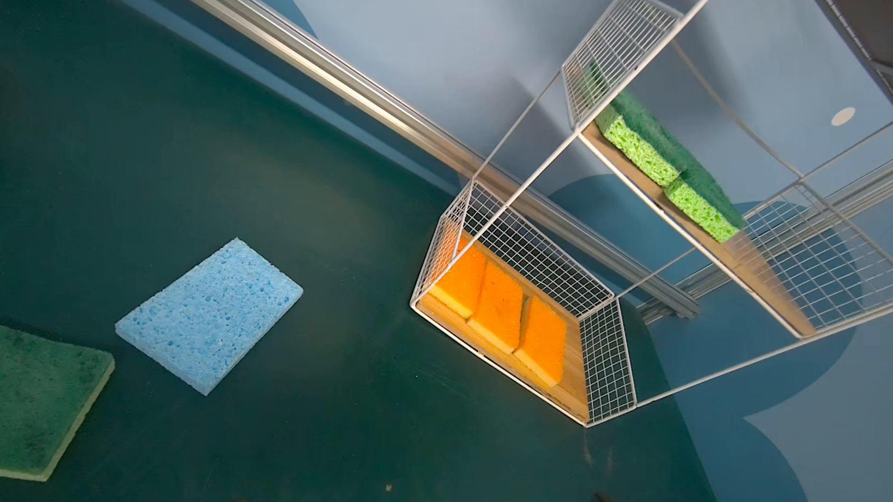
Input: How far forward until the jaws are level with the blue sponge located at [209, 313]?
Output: 17.3cm
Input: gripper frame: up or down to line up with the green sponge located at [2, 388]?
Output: down
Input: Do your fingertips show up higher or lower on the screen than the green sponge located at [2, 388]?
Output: lower
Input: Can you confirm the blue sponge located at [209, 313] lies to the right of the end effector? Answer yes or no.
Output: no
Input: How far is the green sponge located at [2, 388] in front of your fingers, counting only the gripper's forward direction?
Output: 8.8cm
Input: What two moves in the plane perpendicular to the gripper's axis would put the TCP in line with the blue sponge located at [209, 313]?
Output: left by 16.3cm / down by 5.0cm
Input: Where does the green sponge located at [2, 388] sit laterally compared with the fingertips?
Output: left by 23.0cm
